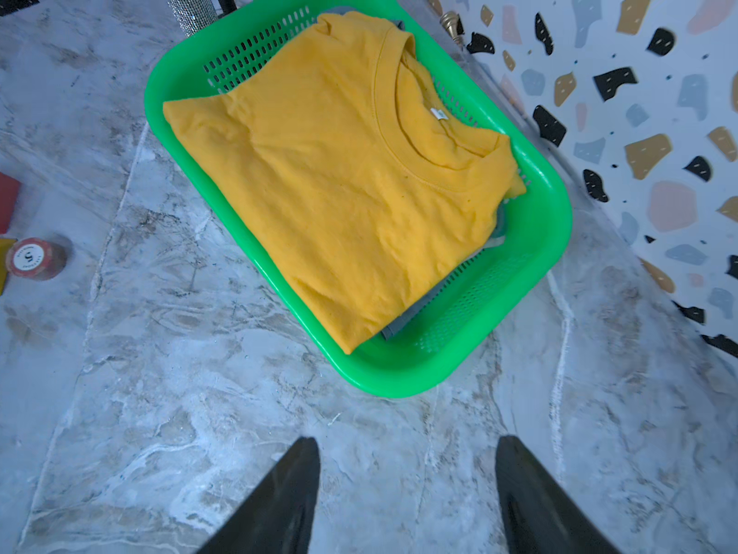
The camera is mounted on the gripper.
Based on the wrist camera, what up or down move of the end effector aligns it with the yellow t-shirt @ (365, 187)? Answer: up 2.7 cm
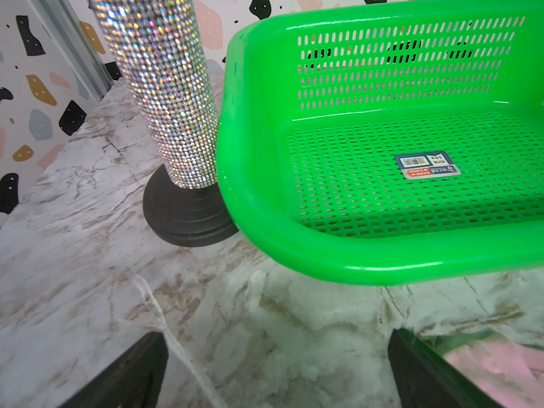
Based on the wrist camera, what up or down move of the end effector aligns it with the green basket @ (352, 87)? Answer: up 8.8 cm
